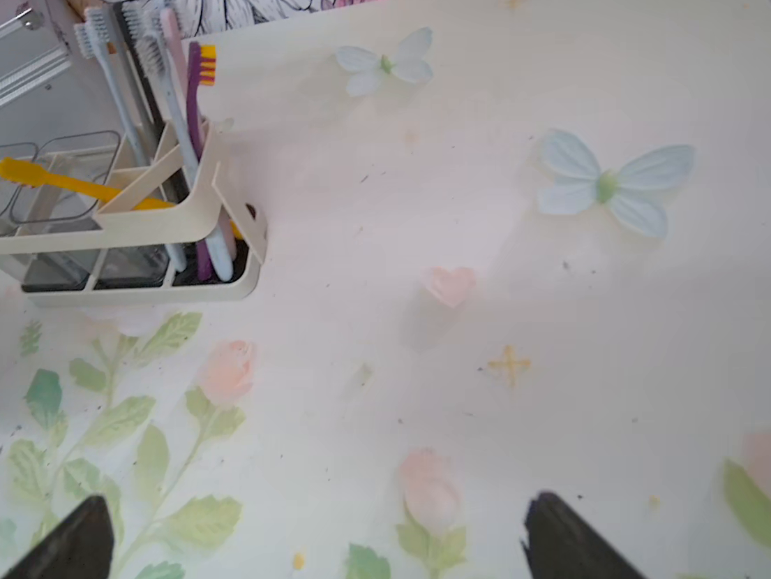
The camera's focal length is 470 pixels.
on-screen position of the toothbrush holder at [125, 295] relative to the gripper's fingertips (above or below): above
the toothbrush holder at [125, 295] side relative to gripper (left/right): left
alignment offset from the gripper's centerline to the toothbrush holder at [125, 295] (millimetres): 169 left; 128 down
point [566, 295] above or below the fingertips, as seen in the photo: above
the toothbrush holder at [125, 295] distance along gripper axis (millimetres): 279
